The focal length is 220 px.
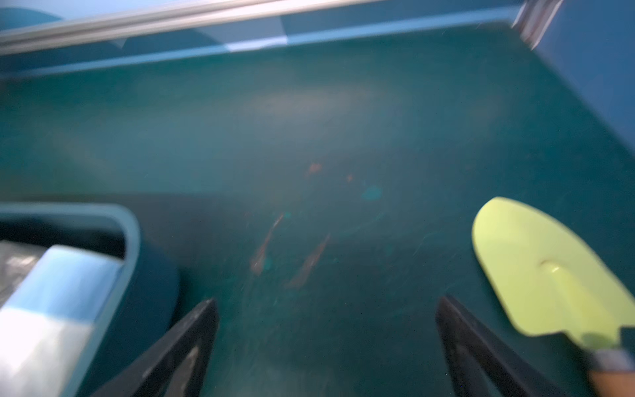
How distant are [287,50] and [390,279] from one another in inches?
16.59

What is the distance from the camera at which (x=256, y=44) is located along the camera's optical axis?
439mm

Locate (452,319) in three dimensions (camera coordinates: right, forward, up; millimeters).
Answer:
(52, 85, -46)

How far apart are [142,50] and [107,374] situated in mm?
566

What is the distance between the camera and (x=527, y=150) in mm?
240

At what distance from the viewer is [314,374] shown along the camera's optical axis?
0.509ft

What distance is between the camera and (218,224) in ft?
0.756

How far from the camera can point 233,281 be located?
19.6cm

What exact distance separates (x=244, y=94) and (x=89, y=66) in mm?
438

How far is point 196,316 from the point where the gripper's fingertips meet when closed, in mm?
51

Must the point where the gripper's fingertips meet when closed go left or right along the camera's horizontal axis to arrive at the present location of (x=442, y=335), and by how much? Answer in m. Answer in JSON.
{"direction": "right", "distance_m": 0.048}

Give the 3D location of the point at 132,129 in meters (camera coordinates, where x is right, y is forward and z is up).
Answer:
(-0.288, 0.348, 0.089)

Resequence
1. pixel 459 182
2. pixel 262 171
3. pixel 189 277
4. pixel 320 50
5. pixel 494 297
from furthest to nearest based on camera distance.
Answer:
pixel 320 50, pixel 262 171, pixel 459 182, pixel 189 277, pixel 494 297

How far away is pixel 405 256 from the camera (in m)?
0.191

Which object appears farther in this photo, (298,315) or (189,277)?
(189,277)

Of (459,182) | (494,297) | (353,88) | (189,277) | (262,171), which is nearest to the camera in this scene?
(494,297)

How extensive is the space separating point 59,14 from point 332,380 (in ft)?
2.473

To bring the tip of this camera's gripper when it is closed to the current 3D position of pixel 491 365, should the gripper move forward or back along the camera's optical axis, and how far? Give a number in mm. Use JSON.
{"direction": "back", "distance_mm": 27}

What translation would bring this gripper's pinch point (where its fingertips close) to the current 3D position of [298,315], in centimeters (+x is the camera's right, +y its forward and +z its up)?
(-1.9, 8.1, -4.1)

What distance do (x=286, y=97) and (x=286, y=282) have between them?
26.1 cm

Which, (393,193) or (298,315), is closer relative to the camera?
(298,315)

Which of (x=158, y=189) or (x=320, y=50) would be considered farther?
(x=320, y=50)

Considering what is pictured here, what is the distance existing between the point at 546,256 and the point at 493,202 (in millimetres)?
53

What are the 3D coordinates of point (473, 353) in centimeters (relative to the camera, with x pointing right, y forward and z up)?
(5.3, 7.5, -5.1)

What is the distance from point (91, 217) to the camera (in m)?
0.170

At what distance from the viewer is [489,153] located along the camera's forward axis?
0.244 metres

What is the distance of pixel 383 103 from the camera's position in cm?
31.2
